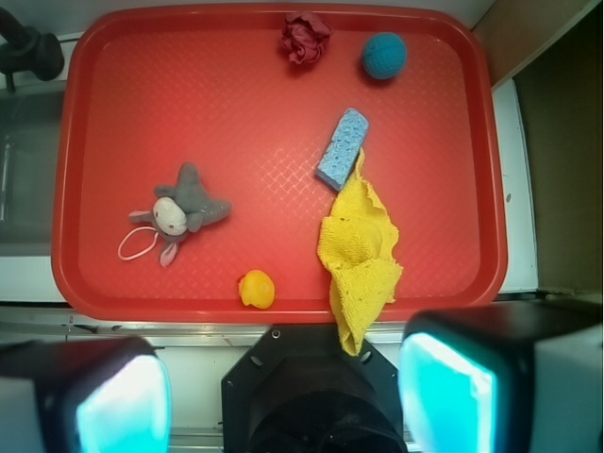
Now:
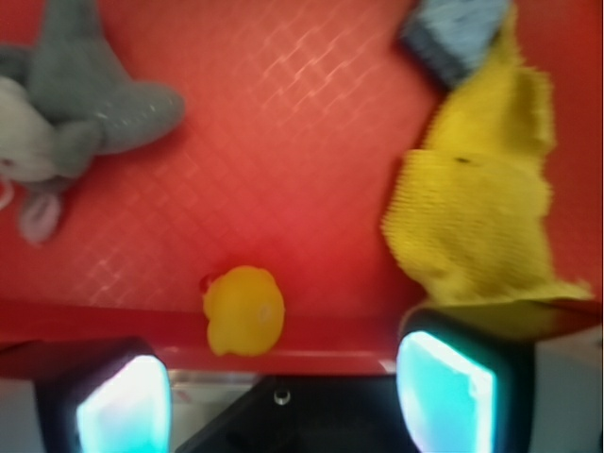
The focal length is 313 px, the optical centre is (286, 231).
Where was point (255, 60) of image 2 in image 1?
[258, 187]
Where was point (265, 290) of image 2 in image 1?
[265, 278]
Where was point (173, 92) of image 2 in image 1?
[227, 202]
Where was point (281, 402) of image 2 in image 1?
[275, 337]
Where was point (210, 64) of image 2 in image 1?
[240, 190]
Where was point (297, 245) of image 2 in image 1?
[280, 263]
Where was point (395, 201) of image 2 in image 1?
[320, 239]
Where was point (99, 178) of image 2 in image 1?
[193, 237]
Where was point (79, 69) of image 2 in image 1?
[195, 195]
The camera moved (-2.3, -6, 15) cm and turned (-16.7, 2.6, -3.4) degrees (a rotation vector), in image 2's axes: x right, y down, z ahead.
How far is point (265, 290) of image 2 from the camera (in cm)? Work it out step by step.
Match in image 1: (265, 278)
Lens distortion: small
Without the rotation = (265, 278) rotated by (16.7, -2.6, 3.4) degrees = (251, 184)
Shift in y = 184 - 290 = -106 px
Pixels from centre = 184 - 231 = -47 px
Depth = (focal length * move down - pixels from centre * move ahead) / shift = (313 * (-6) - (-47) * 15) / (-106) = (-1878 - (-705)) / (-106) = -1173 / (-106) = 11.1 cm
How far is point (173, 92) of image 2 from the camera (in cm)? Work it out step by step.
Match in image 1: (227, 202)
Lens distortion: small
Without the rotation = (227, 202) rotated by (16.7, -2.6, 3.4) degrees = (212, 99)
Shift in x = 212 - 173 = 39 px
Pixels from centre = 212 - 286 = -74 px
Depth = (focal length * move right - pixels from centre * move ahead) / shift = (313 * (-2.3) - (-74) * 15) / 39 = (-719.9 - (-1110)) / 39 = 390.1 / 39 = 10.0 cm
